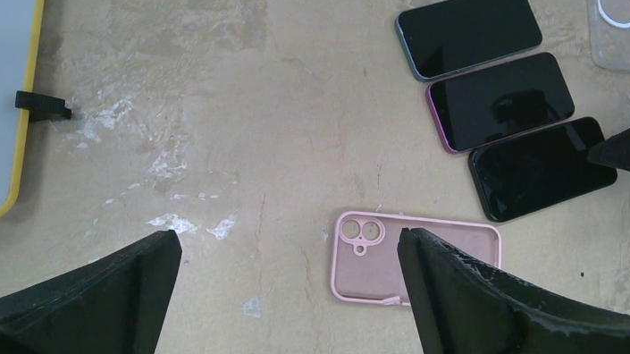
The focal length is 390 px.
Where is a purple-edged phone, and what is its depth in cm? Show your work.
Location: (509, 98)
Edges: (489, 67), (511, 135)
Size in the image = sqrt((511 - 489)^2 + (135 - 67)^2) = 71 px
Real size ≈ 6.9 cm
Depth = focal length * real size / size in the image = 390 * 6.9 / 71 = 37.9 cm
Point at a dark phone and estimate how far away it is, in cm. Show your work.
Location: (533, 172)
Edges: (531, 133), (554, 204)
Size in the image = sqrt((554 - 531)^2 + (204 - 133)^2) = 75 px
Real size ≈ 6.9 cm
Depth = focal length * real size / size in the image = 390 * 6.9 / 75 = 35.9 cm
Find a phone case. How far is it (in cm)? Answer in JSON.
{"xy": [367, 282], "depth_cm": 33.0}
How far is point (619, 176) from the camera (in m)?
0.377
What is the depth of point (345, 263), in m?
0.330
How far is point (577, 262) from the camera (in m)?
0.358
